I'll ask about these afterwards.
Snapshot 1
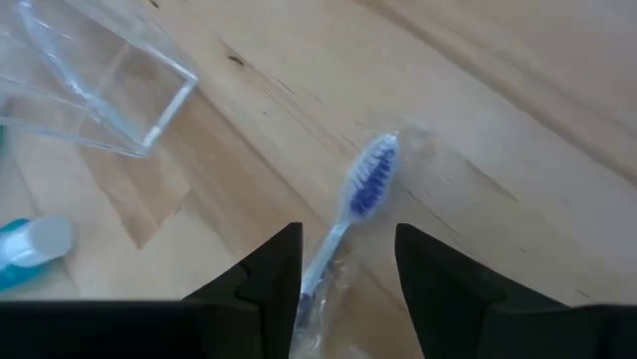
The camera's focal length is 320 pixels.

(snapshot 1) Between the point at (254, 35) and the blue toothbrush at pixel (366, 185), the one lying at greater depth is the point at (254, 35).
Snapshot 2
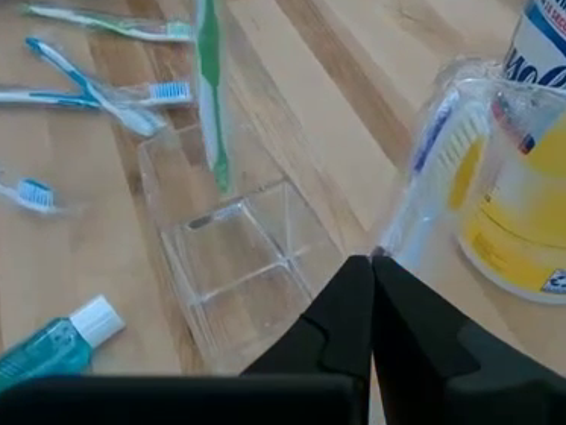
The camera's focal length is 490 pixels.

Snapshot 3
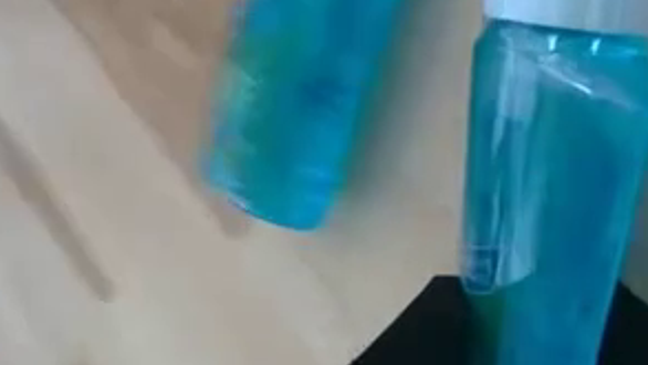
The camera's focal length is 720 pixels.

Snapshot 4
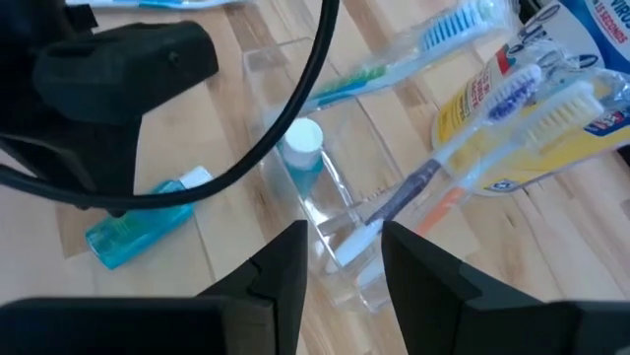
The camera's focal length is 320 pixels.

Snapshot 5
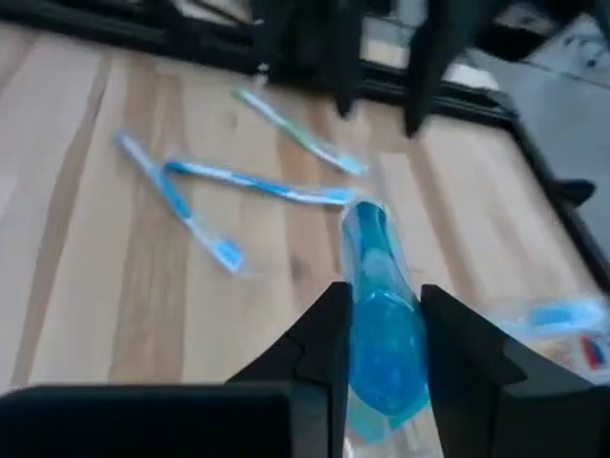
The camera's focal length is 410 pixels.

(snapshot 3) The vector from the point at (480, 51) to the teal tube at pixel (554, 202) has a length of 0.8 inches.
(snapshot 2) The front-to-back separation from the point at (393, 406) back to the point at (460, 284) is 8.1 inches.
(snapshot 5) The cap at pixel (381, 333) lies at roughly 3.5 inches from the camera.
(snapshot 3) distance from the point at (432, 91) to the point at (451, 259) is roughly 1.2 inches
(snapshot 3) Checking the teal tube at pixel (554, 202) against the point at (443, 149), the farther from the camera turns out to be the point at (443, 149).
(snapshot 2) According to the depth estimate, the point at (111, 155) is 14.4 inches from the camera.
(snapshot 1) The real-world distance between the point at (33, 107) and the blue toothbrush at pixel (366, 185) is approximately 9.0 inches.
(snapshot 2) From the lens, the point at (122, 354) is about 11.0 inches away.
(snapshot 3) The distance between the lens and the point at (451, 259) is 5.1 inches.
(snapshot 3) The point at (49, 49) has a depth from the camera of 8.5 inches.
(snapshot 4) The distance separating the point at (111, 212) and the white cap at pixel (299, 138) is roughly 5.2 inches.
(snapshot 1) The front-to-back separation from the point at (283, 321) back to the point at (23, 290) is 4.2 inches.
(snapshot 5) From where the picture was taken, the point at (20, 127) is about 15.2 inches away.
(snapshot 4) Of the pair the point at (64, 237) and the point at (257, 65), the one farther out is the point at (257, 65).
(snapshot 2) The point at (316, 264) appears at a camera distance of 12.0 inches.
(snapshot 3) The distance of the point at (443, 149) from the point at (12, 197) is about 6.2 inches.
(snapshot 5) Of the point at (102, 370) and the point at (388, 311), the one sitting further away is the point at (102, 370).
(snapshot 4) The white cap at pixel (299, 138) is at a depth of 8.8 inches.
